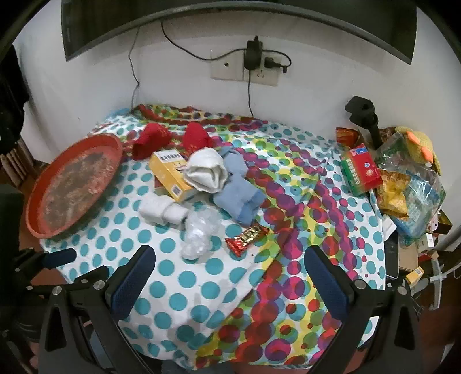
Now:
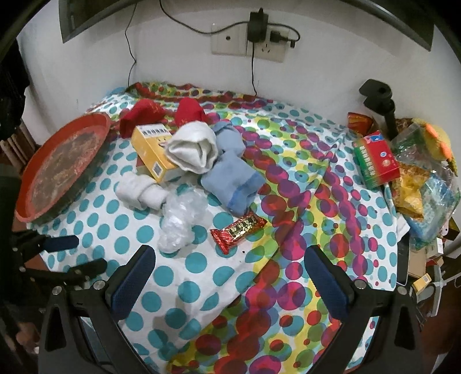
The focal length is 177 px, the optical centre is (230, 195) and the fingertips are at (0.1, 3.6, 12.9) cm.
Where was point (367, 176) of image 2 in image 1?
[353, 185]
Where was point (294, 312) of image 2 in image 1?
[297, 301]
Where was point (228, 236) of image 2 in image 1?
[240, 243]
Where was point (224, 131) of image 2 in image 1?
[229, 154]
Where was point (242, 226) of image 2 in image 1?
[250, 234]
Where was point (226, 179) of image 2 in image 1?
[235, 197]
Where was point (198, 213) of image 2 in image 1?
[215, 225]
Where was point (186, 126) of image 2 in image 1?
[198, 153]
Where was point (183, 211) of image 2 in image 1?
[203, 225]
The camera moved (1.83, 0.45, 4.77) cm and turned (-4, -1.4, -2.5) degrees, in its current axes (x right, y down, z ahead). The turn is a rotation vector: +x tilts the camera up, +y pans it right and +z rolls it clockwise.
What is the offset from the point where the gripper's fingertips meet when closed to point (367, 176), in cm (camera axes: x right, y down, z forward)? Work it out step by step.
In image 1: (353, 185)
Lens distortion: too large to triangulate
Depth by eye ≈ 23.5 cm
Right of the camera ≈ 23.6 cm
Down from the camera ≈ -3.2 cm
From the fingertips = (right, down, depth) - fingertips = (23.6, -3.2, 23.5) - (0.1, 3.6, 12.9) = (23.5, -6.8, 10.6) cm
Between the fingers? no
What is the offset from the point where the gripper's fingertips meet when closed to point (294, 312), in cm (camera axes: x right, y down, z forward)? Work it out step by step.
In image 1: (297, 301)
Lens distortion: large, but it mostly cancels out here
With the camera's turn undone = (297, 301) rotated by (4, 1.4, 2.5) degrees = (295, 289)
Parallax in y = 289 - 312 = -23 px
Pixels from centre = 289 - 195 = 94 px
Depth = (focal length × move down - pixels from centre × move ahead) / parallax = (177 × 0.45 - 94 × 4.77) / (-23) = (79.65 - 448.38) / (-23) = -368.73 / (-23) = 16.0 cm
Right of the camera ≈ 7.4 cm
Down from the camera ≈ 13.5 cm
From the fingertips = (right, down, depth) - fingertips = (7.4, 13.5, 16.0) - (0.1, 3.6, 12.9) = (7.3, 9.9, 3.1) cm
Between the fingers? no
